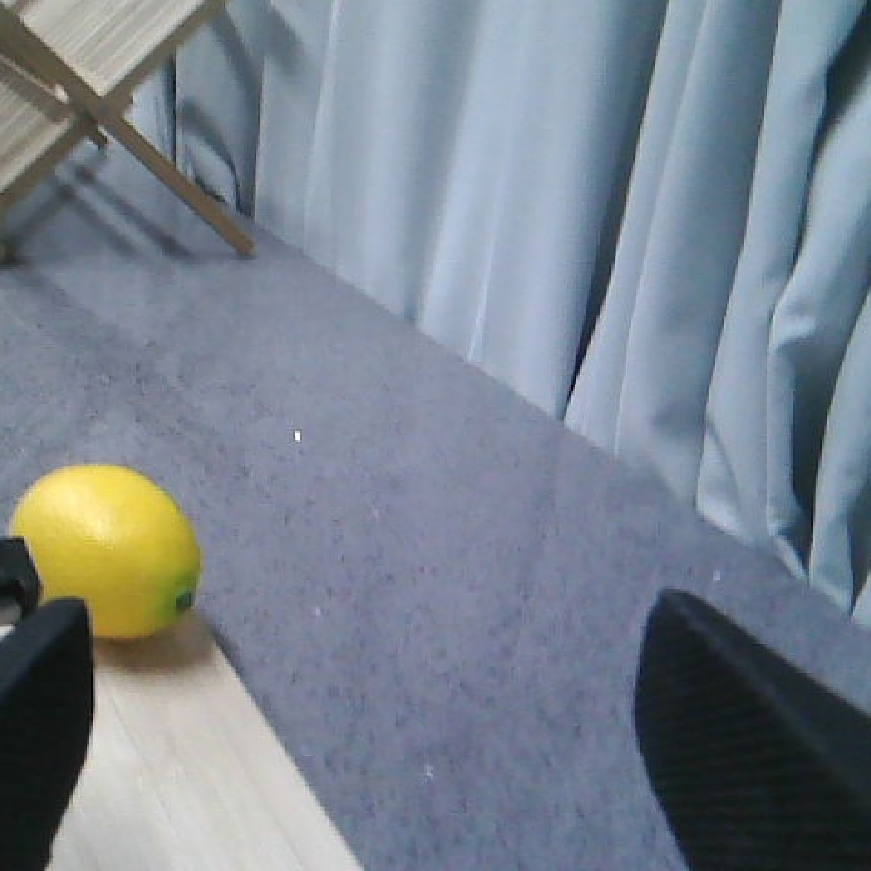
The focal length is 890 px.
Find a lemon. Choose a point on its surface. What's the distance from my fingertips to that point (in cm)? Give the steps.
Where the fingertips would meet: pixel (386, 658), depth ≈ 11.7 cm
Lemon: pixel (110, 539), depth ≈ 33.9 cm
Forward = object depth − fingertip depth = 33.9 − 11.7 = 22.2 cm
Right of the fingertips ≈ -10.4 cm
Down from the fingertips ≈ 1.5 cm
Straight-line distance = √(forward² + right² + down²) = √(22.2² + (-10.4)² + 1.5²) = 24.6 cm
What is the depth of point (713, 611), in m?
0.107
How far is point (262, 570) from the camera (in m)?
0.458
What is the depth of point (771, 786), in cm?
8.3
